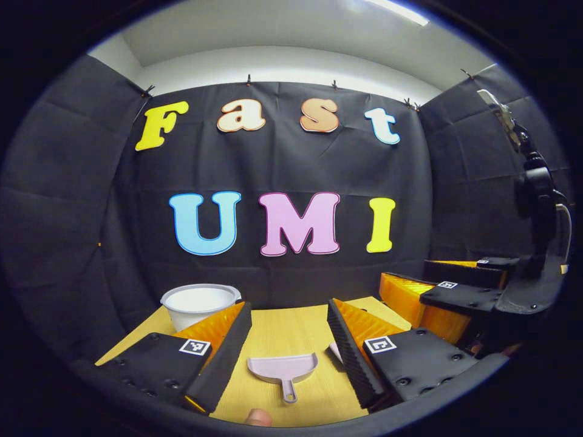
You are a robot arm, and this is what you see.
[INFO] the point at x=273, y=210 z distance from camera: 65.1 centimetres.
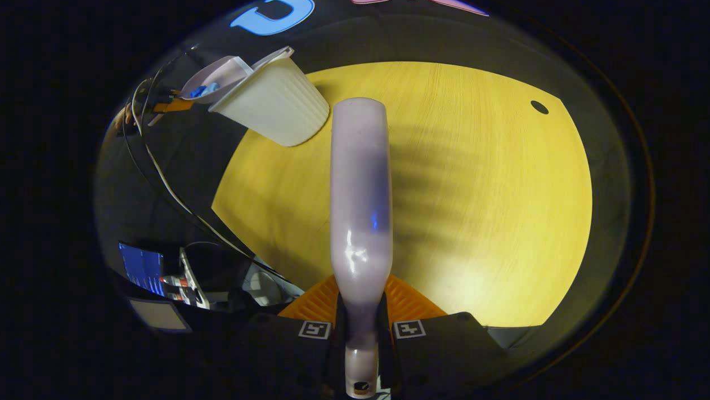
[INFO] the point at x=281, y=316 z distance from camera: 6.6 centimetres.
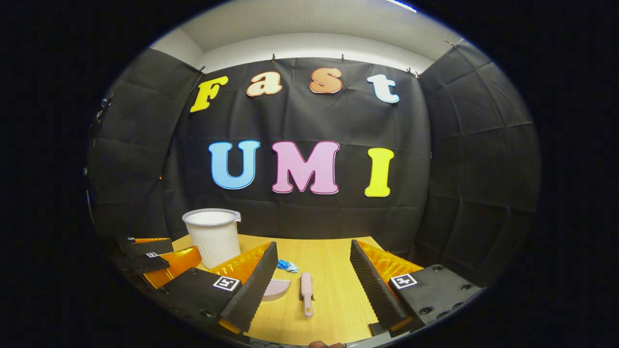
[INFO] the point at x=301, y=128 z distance from camera: 74.7 centimetres.
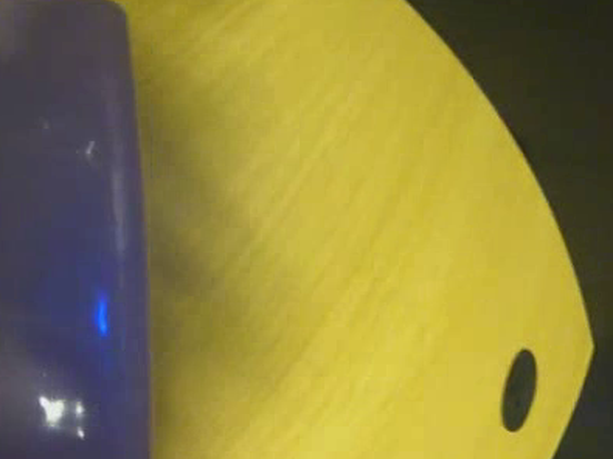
[INFO] the broom @ x=59, y=275 z distance from camera: 8.1 centimetres.
